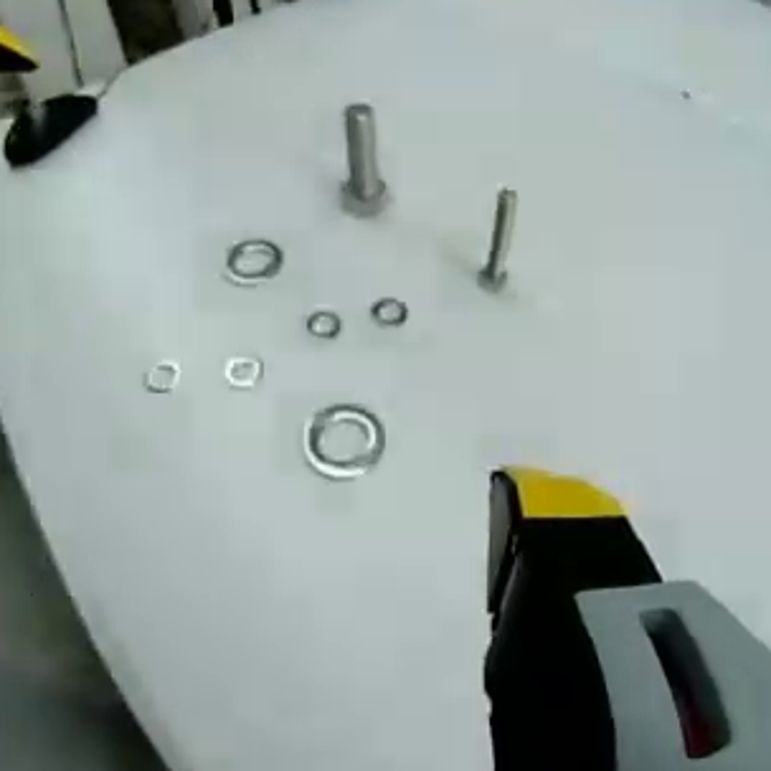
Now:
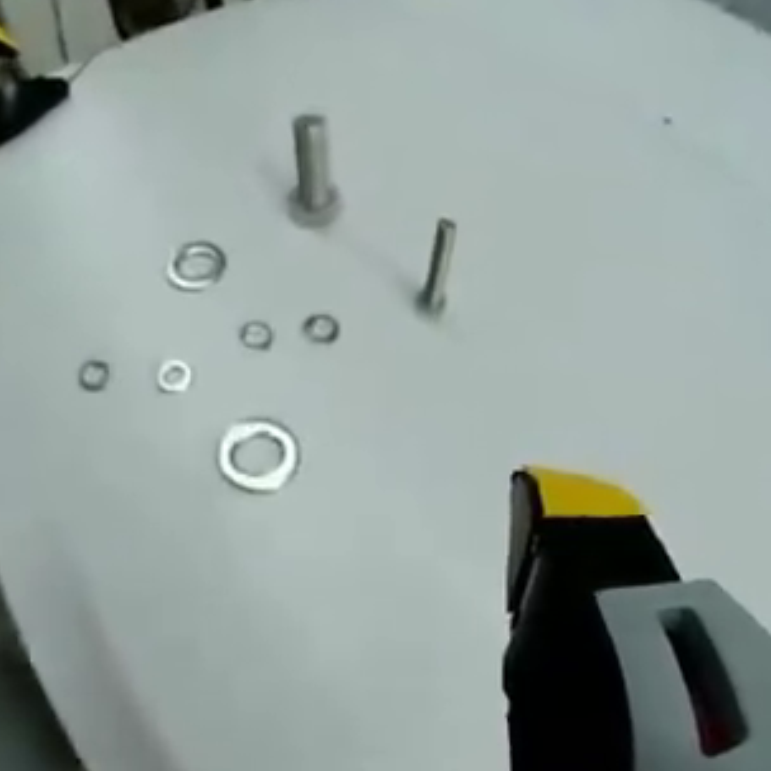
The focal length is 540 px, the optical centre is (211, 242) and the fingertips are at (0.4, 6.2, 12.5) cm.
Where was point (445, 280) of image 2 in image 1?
[506, 255]
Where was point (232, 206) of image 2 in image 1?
[281, 202]
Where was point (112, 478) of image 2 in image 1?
[189, 472]
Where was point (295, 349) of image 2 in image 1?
[364, 335]
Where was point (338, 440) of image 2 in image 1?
[423, 420]
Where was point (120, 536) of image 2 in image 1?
[202, 529]
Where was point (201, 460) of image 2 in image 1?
[282, 451]
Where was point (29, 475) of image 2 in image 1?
[99, 477]
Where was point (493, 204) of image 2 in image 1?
[536, 183]
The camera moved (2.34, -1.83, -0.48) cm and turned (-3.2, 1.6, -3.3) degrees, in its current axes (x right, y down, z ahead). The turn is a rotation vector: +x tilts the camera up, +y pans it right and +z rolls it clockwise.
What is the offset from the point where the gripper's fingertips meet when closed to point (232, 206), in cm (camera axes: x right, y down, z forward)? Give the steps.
In image 1: (281, 202)
Lens distortion: small
Corrected for the turn = (281, 202) rotated by (3.2, -1.6, 3.3) degrees = (269, 175)
Disparity in x = 269 - 232 = 37 px
Pixels from centre = 269 - 211 = 58 px
Depth = (focal length * move right - pixels from centre * move ahead) / disparity = (540 * 2.34 - 58 * (-0.48)) / 37 = (1263.6 - (-27.84)) / 37 = 1291.44 / 37 = 34.9 cm
Right of the camera = (x - centre x) * depth / focal length = (232 - 211) * 34.9 / 540 = 1.4 cm
Down from the camera = (y - centre y) * depth / focal length = (206 - 242) * 34.9 / 540 = -2.3 cm
Offset = (right, down, depth) - fingertips = (1.4, -2.3, 34.9) - (0.4, 6.2, 12.5) = (1.0, -8.5, 22.4) cm
Between the fingers? no
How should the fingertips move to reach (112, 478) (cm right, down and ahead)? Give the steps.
In image 1: (189, 472)
Lens distortion: too large to triangulate
Estimated depth: about 22.6 cm
Right of the camera: about -4.5 cm
Down from the camera: about 10.7 cm
Offset = (right, down, depth) - fingertips = (-4.5, 10.7, 22.6) - (0.4, 6.2, 12.5) = (-4.9, 4.5, 10.1) cm
Between the fingers? no
